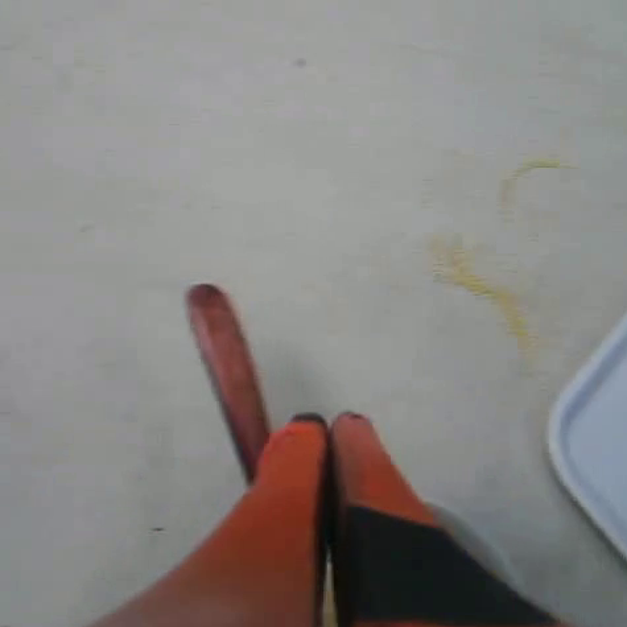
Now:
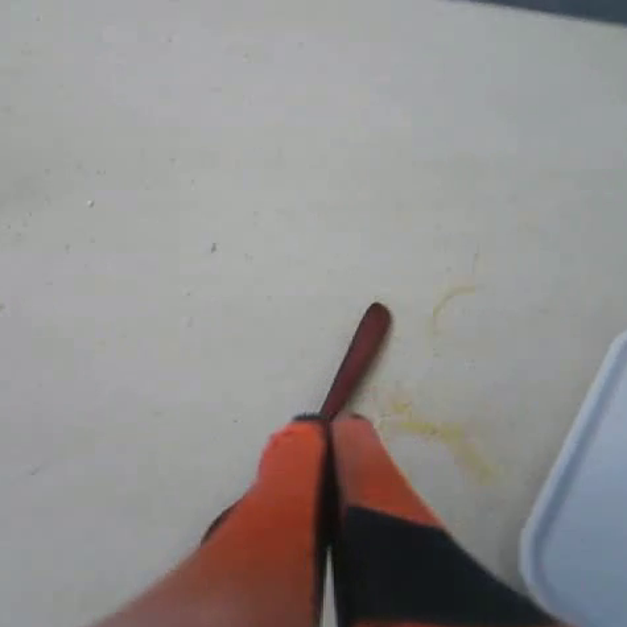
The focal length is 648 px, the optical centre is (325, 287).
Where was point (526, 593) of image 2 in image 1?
[548, 458]
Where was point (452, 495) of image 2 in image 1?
[492, 353]
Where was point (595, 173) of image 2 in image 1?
out of view
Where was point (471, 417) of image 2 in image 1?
[524, 288]
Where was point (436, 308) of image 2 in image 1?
[508, 177]
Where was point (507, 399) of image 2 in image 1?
[563, 280]
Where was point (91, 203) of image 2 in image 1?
out of view
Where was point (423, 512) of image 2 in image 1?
on the gripper
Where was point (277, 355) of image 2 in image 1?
[343, 180]
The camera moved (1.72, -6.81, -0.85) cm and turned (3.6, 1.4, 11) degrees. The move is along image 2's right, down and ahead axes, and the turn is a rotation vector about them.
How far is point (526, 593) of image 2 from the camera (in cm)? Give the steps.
Match in image 1: (548, 458)
Lens distortion: small
Corrected for the turn = (548, 458) rotated by (-3.6, -1.4, -11) degrees = (567, 455)
Shift in y = 455 - 593 = -138 px
Pixels from centre = 455 - 287 = 168 px
Depth = (focal length · move down - pixels from centre · move ahead) / shift = (648 · (-6.81) - 168 · (-0.85)) / (-138) = (-4412.88 - (-142.8)) / (-138) = -4270.08 / (-138) = 30.9 cm
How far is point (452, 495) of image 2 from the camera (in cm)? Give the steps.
Match in image 1: (492, 353)
Lens distortion: small
Corrected for the turn = (492, 353) rotated by (-3.6, -1.4, -11) degrees = (490, 362)
Shift in y = 362 - 495 = -133 px
Pixels from centre = 362 - 287 = 75 px
Depth = (focal length · move down - pixels from centre · move ahead) / shift = (648 · (-6.81) - 75 · (-0.85)) / (-133) = (-4412.88 - (-63.75)) / (-133) = -4349.13 / (-133) = 32.7 cm
